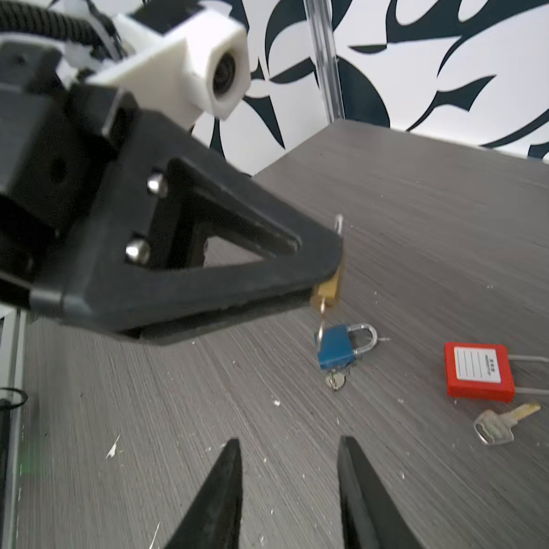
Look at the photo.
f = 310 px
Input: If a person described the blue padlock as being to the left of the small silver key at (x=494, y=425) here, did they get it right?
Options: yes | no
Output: yes
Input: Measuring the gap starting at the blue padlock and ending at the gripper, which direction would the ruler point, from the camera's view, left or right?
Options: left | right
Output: left
